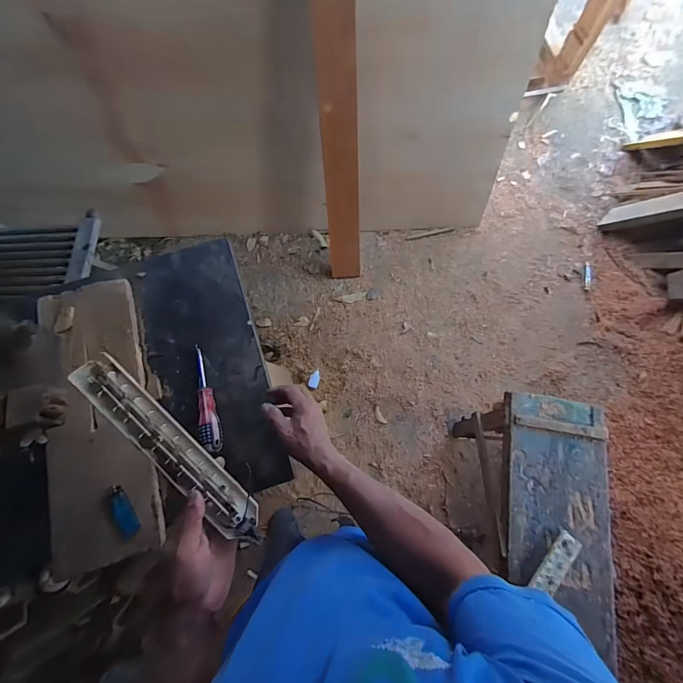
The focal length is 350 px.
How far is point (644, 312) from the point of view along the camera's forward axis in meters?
1.549

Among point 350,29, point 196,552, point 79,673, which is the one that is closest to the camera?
point 196,552

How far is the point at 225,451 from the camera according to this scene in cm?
62.3

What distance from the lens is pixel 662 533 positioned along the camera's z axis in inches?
43.92

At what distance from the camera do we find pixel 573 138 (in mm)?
1907

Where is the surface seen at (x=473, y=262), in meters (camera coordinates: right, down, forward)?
(0.627, -0.377, 1.689)

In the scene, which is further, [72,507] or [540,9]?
[540,9]

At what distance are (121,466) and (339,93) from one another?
45.57 inches

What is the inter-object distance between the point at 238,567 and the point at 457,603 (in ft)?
4.231

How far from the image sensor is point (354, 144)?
1219 millimetres

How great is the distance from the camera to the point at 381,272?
1.680m

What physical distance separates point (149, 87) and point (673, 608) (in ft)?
8.174

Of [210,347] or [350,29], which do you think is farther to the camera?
[350,29]

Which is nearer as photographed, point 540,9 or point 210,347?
point 210,347

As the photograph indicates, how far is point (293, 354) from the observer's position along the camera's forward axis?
1.606 meters

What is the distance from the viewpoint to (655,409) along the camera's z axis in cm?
137.8

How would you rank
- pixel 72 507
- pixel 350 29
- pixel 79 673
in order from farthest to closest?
pixel 79 673, pixel 350 29, pixel 72 507

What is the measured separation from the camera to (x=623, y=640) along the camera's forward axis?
109.1cm

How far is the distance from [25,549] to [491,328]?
2027 millimetres

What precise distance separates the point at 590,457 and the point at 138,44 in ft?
6.578

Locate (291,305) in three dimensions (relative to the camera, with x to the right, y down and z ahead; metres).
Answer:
(-0.233, -0.167, 1.649)

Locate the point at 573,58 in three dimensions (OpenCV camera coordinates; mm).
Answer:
(1221, -1489, 1868)

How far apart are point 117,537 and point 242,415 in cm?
27.5
